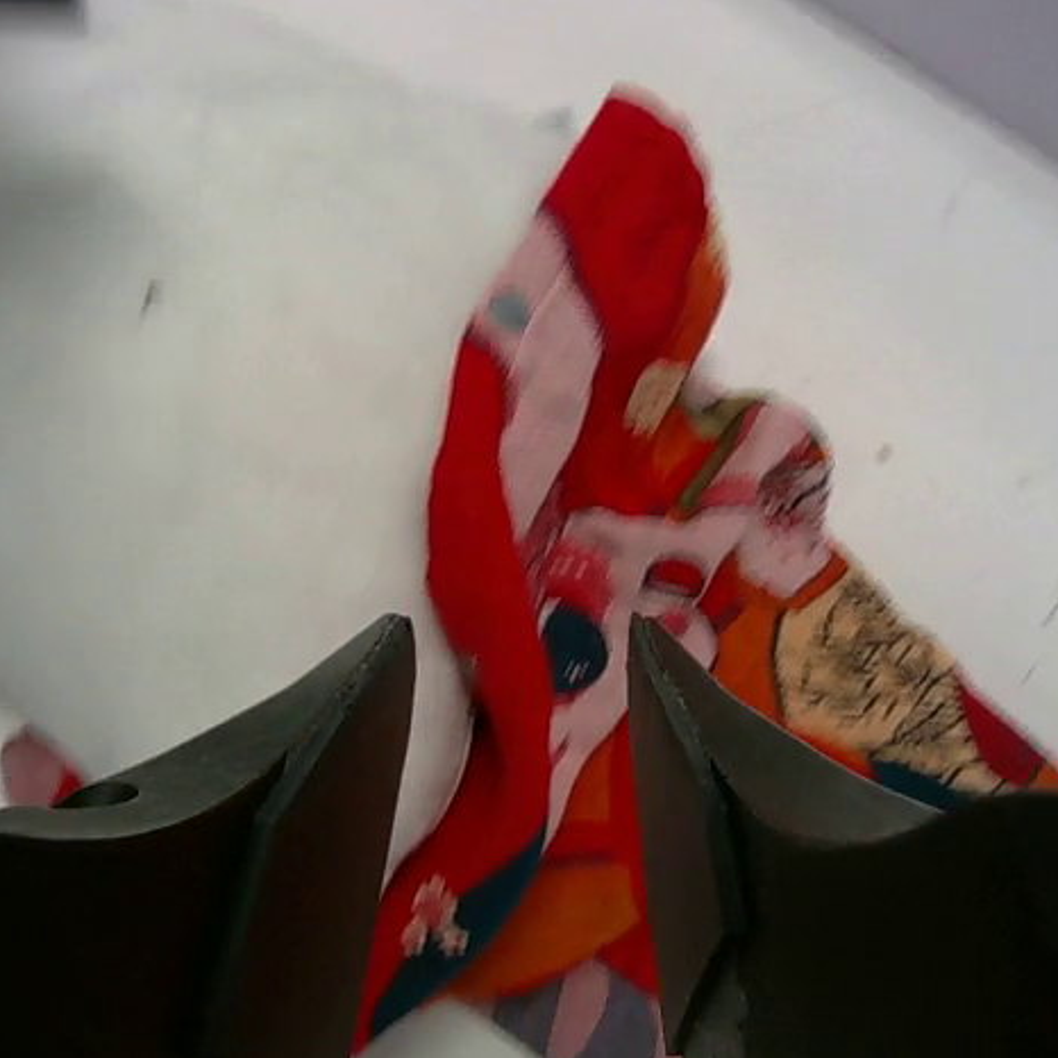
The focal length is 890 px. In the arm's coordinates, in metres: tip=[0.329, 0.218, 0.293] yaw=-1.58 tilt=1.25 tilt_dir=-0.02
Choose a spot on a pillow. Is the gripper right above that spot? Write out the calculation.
Pillow: pixel (94, 348)
Spot straight below the gripper: (531, 750)
Error right in the picture ≈ -0.138 m
Error up in the picture ≈ 0.116 m
Picture right, in the arm's axes = (cos(yaw), sin(yaw)) = (cos(-1.58), sin(-1.58)) = (-0.009, -1.000)
Picture up, in the arm's axes = (-sin(yaw), cos(yaw)) = (1.000, -0.009)
Move = error right × picture right + error up × picture up = -0.138 × (-0.009, -1.000) + 0.116 × (1.000, -0.009) = (0.117, 0.137) m
Target = tip + move = (0.329, 0.218) + (0.117, 0.137) = (0.446, 0.355) m
Distance to move = √(0.117² + 0.137²) = 0.180 m
Lined up (within 0.02 m)? 0.180 ≥ 0.02, so no
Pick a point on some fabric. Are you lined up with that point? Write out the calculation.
Fabric: pixel (609, 489)
Spot straight below the gripper: (531, 750)
Error right in the picture ≈ 0.029 m
Error up in the picture ≈ 0.107 m
Picture right, in the arm's axes = (cos(yaw), sin(yaw)) = (cos(-1.58), sin(-1.58)) = (-0.009, -1.000)
Picture up, in the arm's axes = (-sin(yaw), cos(yaw)) = (1.000, -0.009)
Move = error right × picture right + error up × picture up = 0.029 × (-0.009, -1.000) + 0.107 × (1.000, -0.009) = (0.107, -0.030) m
Target = tip + move = (0.329, 0.218) + (0.107, -0.030) = (0.436, 0.188) m
Distance to move = √(0.107² + (-0.030)²) = 0.111 m
Lined up (within 0.02 m)? 0.111 ≥ 0.02, so no
